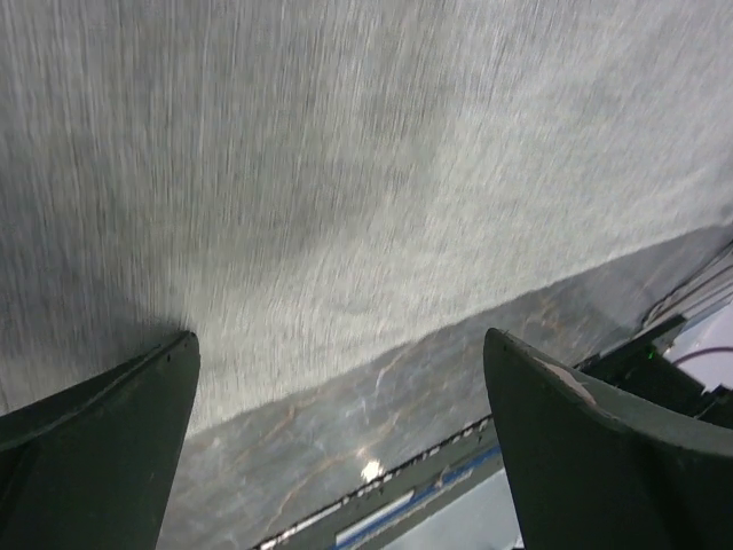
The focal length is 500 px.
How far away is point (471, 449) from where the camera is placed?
1.276 feet

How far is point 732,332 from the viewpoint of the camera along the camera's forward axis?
721 mm

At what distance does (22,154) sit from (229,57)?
47 mm

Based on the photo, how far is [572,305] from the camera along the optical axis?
0.34 m

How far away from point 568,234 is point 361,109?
16.6 centimetres

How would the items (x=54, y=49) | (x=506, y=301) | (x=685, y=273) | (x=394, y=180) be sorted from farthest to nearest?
(x=685, y=273)
(x=506, y=301)
(x=394, y=180)
(x=54, y=49)

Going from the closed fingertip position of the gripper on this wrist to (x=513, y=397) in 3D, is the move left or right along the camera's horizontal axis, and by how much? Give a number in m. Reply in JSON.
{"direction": "right", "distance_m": 0.045}

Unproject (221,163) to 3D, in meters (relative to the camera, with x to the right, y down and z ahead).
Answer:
(-0.036, -0.028, 0.122)

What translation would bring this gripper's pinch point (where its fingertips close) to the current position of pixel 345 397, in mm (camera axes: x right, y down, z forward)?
(-1, 37, 78)

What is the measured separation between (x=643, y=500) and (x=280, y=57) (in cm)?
11.2

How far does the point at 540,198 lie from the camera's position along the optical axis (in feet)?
0.74

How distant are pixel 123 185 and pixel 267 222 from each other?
42 mm

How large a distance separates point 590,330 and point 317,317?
0.29 meters

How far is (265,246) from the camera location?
0.15m

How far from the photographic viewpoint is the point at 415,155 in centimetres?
16.1

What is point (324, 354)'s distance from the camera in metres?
0.20

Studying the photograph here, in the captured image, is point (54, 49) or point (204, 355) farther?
point (204, 355)

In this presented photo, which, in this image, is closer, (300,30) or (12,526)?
(12,526)

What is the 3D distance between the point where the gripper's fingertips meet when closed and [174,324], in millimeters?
49

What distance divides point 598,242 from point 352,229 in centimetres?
19.0

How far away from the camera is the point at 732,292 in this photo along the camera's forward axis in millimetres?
678

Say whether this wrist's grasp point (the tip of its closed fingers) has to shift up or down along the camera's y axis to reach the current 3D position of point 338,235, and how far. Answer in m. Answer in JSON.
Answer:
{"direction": "up", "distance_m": 0.032}

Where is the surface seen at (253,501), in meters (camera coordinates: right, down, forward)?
(-0.054, 0.108, 0.234)

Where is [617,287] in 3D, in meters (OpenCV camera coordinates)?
(0.183, 0.009, 0.369)

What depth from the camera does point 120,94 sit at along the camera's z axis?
100mm

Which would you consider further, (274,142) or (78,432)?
(274,142)

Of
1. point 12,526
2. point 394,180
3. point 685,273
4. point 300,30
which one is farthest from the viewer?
point 685,273
